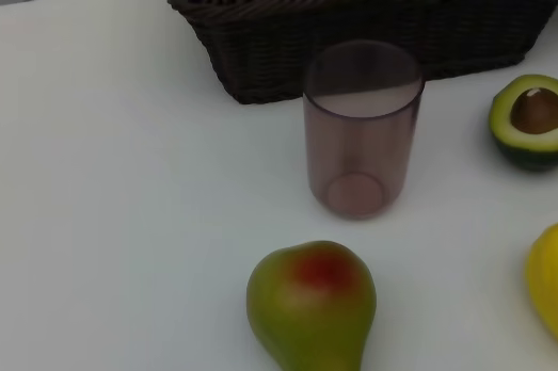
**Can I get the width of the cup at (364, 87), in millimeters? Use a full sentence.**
A gripper closing on the cup at (364, 87) needs an opening of about 65 mm.

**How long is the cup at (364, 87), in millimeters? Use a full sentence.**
At full length, the cup at (364, 87) measures close to 108 mm.

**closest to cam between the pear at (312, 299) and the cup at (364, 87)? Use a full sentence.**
Weighing the pear at (312, 299) against the cup at (364, 87) for camera distance, the nearer is the pear.

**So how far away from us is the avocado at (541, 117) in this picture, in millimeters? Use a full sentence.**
In camera coordinates, the avocado at (541, 117) has a depth of 416 mm.

